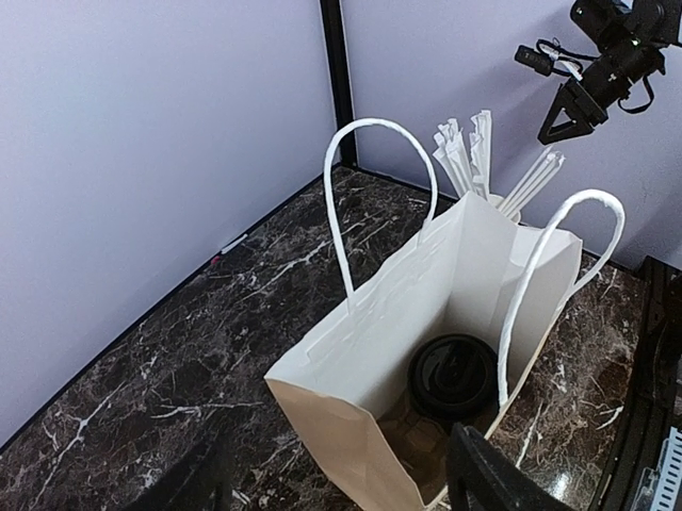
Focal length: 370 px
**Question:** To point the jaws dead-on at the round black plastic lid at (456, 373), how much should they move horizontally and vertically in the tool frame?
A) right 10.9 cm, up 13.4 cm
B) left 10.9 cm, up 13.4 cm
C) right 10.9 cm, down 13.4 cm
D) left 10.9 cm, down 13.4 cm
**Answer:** C

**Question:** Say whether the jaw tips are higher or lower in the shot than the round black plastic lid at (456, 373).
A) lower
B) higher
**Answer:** A

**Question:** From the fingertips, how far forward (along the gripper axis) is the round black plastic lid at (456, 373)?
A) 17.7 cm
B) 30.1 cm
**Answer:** A

